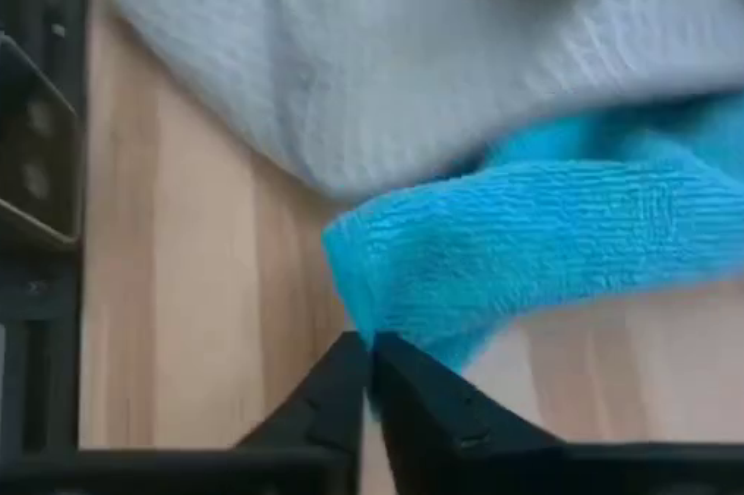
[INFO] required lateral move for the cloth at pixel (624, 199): Right
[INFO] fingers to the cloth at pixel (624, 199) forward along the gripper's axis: 0.8 in
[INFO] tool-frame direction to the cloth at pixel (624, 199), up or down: Up
